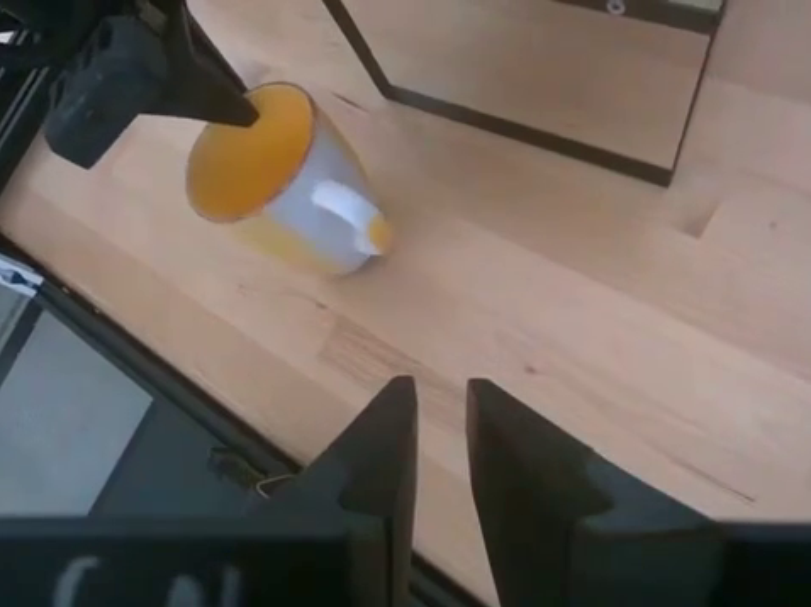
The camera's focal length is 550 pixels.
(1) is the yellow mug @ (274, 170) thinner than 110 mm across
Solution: yes
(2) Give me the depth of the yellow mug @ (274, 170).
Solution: 286 mm
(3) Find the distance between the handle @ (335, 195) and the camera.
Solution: 294 mm
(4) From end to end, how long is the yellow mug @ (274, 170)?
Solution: 111 mm
